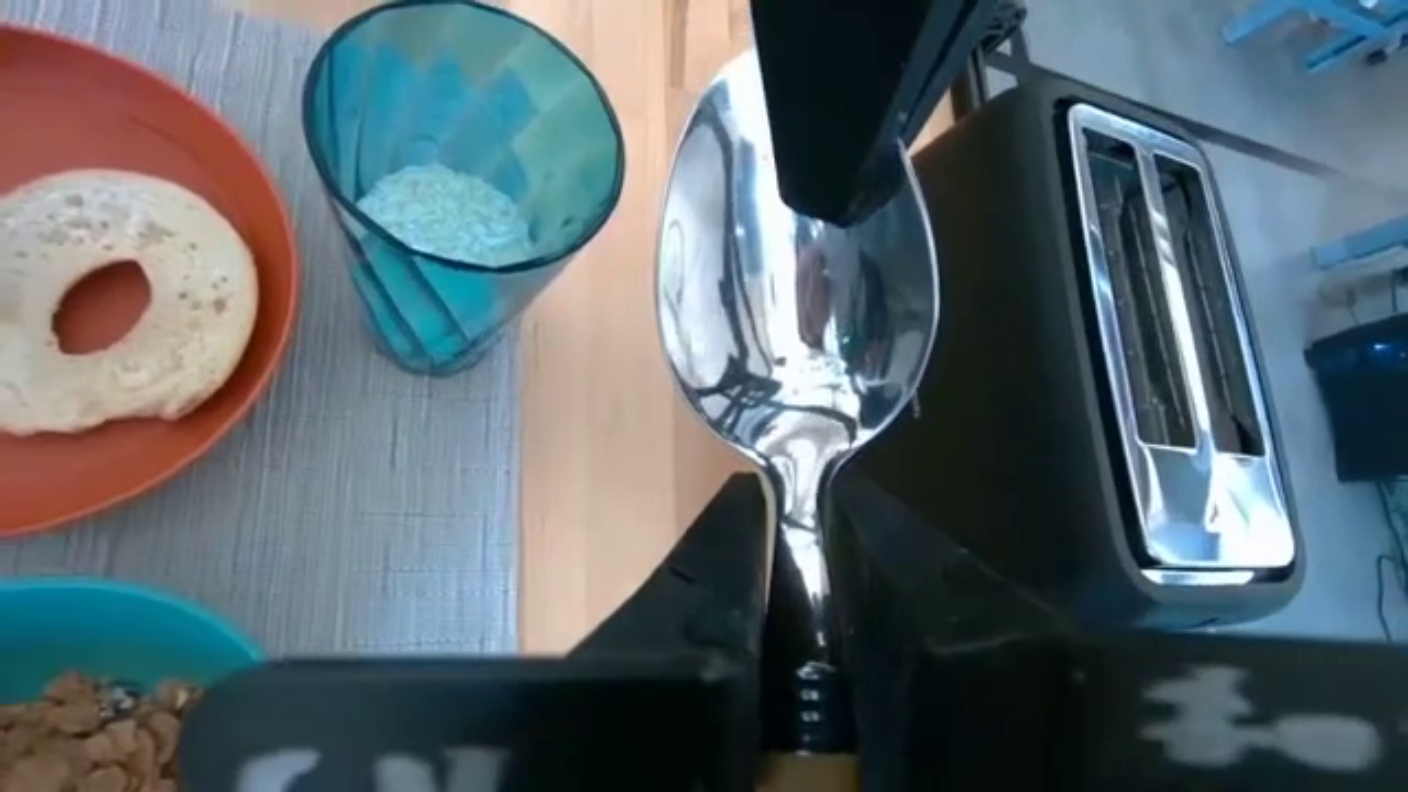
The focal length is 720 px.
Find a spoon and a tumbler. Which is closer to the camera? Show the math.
Spoon: at (795, 287), depth ≈ 10.7 cm
Tumbler: at (454, 199), depth ≈ 27.4 cm
Depths: 10.7 < 27.4
Answer: spoon
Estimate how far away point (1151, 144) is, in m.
0.322
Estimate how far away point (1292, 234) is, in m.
2.527
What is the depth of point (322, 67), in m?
0.192
